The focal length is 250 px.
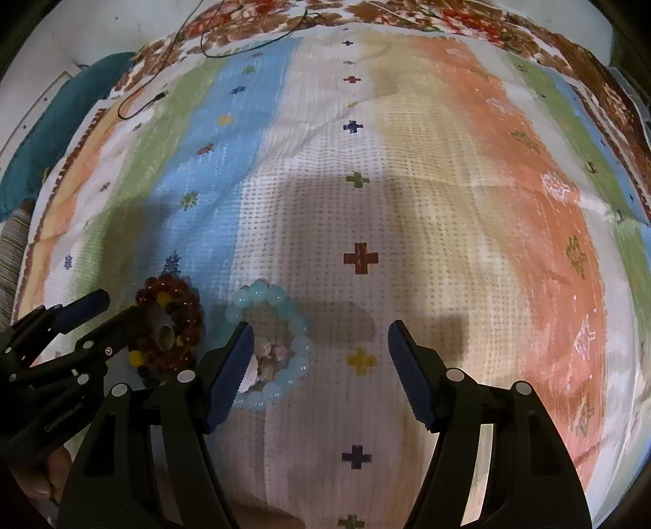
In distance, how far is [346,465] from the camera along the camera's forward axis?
0.106m

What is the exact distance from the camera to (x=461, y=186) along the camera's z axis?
156 millimetres

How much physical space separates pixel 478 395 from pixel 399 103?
0.764ft

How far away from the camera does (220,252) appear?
0.163 metres

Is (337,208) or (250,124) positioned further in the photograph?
(250,124)

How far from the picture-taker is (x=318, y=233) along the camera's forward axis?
15.5 cm

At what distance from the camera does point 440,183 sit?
6.22 inches

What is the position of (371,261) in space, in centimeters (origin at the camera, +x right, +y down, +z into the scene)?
(2.7, -0.3, 14.5)

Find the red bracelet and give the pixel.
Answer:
[179,301]

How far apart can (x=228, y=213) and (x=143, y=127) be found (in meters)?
0.277

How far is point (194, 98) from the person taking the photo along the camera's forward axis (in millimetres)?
257

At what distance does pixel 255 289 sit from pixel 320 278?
0.041 meters

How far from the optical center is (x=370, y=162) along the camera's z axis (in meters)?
0.169

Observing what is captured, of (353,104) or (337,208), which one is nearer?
(337,208)

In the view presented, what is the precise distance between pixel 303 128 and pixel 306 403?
0.689ft

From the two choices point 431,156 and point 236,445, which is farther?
point 431,156

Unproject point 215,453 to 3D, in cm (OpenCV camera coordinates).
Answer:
(-7.0, 12.1, 11.6)

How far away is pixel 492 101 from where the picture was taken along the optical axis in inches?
7.88
